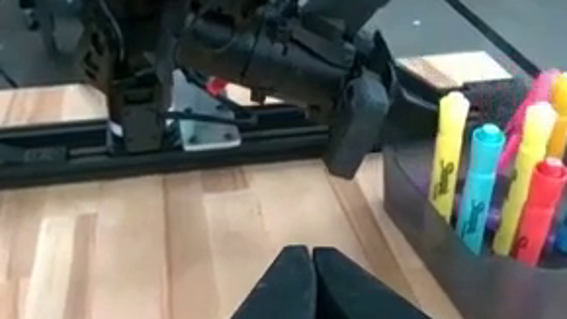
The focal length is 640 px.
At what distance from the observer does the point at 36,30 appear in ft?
9.227

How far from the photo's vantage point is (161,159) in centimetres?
55.1

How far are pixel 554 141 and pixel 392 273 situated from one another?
0.142 m

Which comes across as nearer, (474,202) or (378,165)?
(474,202)

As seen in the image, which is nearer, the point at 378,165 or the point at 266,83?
the point at 266,83

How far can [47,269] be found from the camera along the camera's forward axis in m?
0.456

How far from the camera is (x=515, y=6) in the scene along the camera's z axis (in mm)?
3253

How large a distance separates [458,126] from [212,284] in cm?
20.1

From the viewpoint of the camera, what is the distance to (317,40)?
1.374 ft

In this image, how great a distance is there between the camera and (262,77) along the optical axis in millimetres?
422

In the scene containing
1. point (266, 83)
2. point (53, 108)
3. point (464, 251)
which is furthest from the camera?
point (53, 108)

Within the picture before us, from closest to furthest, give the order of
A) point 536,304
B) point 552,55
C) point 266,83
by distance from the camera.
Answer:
point 536,304 < point 266,83 < point 552,55

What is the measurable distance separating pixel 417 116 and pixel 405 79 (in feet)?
0.108

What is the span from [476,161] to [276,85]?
137mm

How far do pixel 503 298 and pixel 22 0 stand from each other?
2.953 meters

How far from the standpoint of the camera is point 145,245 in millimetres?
480

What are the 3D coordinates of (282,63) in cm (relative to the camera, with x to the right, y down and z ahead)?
(-0.1, -6.2, 41.7)

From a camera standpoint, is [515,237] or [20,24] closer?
[515,237]

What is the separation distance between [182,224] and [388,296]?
0.428 metres

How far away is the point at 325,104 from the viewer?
0.438 metres

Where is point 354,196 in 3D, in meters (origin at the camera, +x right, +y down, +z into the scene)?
(0.059, 0.031, 0.533)

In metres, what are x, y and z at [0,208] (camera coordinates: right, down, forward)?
(-0.233, 0.040, 0.514)

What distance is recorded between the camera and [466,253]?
0.395 metres
